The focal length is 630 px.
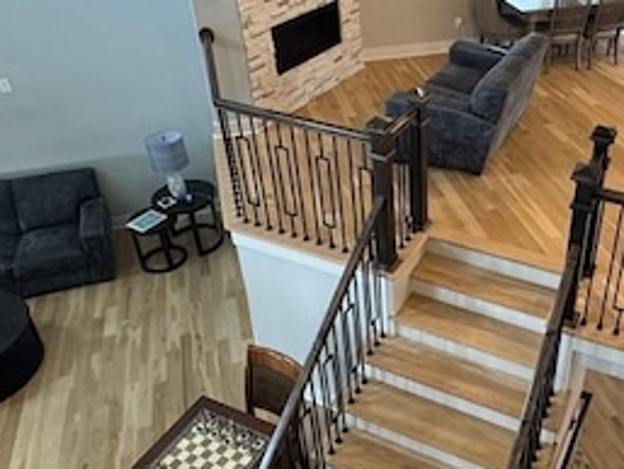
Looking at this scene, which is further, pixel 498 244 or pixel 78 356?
pixel 78 356

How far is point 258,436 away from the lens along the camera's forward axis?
4469 millimetres

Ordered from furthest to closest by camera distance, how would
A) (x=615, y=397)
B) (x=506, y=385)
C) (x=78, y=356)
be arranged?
(x=78, y=356)
(x=615, y=397)
(x=506, y=385)

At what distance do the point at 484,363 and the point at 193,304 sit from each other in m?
3.17

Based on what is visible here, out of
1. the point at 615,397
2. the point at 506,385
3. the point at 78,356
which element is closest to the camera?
the point at 506,385

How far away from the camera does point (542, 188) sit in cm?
463

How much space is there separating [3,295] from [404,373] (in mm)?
3583

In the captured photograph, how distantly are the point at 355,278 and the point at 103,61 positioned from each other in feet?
12.4

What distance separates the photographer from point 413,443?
3745 mm

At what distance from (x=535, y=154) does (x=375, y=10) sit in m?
2.92

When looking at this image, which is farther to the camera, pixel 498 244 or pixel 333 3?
pixel 333 3

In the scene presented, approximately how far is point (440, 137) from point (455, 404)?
206 centimetres

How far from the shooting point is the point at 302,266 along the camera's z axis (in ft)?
14.7

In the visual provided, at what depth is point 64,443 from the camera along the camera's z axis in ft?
17.4

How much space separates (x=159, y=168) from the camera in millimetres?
6207

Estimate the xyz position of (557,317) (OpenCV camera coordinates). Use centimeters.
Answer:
(124, 43, 303)

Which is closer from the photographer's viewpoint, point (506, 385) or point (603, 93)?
point (506, 385)

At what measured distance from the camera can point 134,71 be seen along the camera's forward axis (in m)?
6.41

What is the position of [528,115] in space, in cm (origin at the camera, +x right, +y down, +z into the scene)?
(210, -116, 576)

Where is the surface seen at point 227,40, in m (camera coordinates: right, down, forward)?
(-0.62, -1.59, 5.37)

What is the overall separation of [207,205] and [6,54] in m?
2.06

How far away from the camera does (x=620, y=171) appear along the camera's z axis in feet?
15.8

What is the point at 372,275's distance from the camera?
393cm
